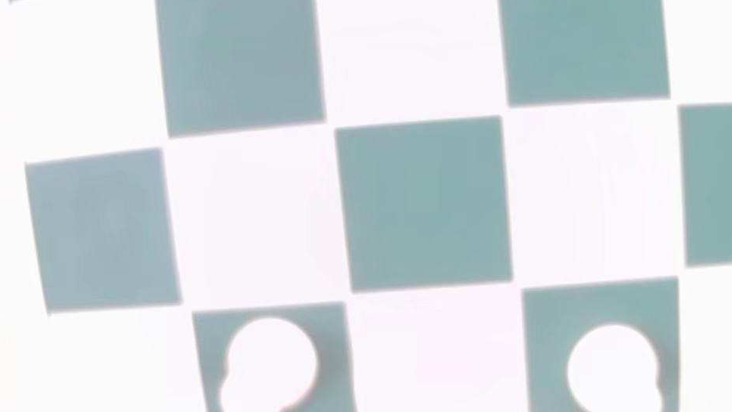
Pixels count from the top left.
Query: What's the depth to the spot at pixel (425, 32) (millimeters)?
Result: ~204 mm
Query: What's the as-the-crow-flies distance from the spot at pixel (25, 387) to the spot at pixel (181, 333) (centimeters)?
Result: ~4.6 cm
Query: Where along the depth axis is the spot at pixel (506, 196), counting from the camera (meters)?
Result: ~0.208 m
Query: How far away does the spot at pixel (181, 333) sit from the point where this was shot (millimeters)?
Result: ~220 mm
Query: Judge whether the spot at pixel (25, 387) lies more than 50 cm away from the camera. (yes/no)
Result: no
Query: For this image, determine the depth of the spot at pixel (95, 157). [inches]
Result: ~8.5 in
